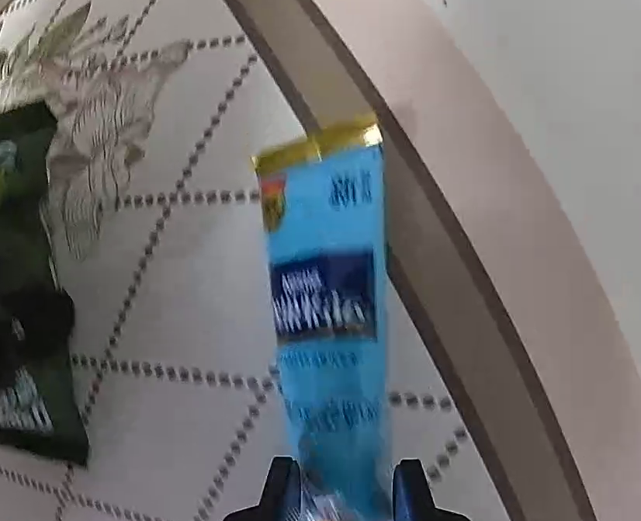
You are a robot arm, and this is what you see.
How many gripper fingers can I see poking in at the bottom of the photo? Two gripper fingers are visible at the bottom.
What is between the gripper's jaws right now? The lower end of a long blue packet with a gold top is between the jaws.
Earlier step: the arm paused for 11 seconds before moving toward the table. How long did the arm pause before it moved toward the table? It paused for 11 seconds.
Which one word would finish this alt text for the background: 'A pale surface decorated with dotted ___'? Lines
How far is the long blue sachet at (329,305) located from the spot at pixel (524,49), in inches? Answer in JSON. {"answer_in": 3.5}
